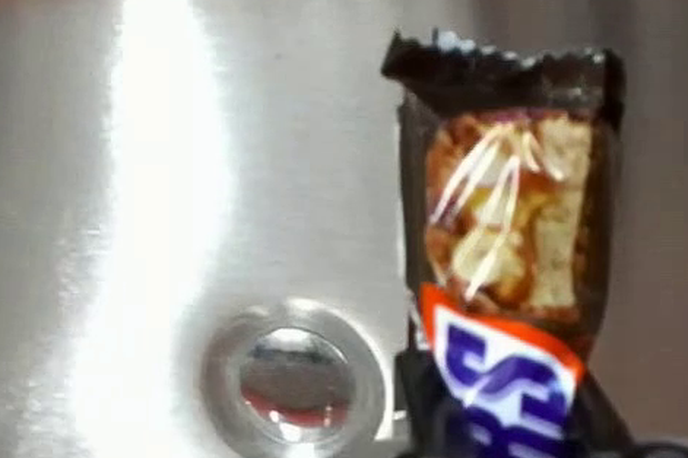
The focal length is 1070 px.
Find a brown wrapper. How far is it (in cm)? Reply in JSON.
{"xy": [510, 117], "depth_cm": 14.7}
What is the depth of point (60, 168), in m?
0.376
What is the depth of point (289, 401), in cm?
37.9
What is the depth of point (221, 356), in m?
0.381
